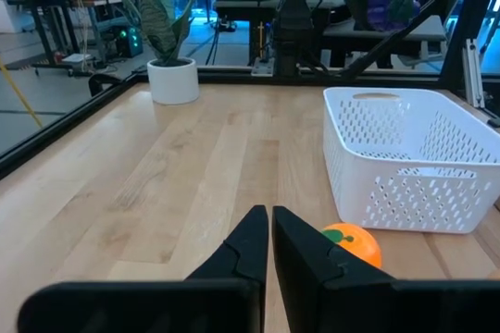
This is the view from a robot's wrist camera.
Check the distance from my fingertips to the orange. (in meters)
Answer: 0.143 metres.
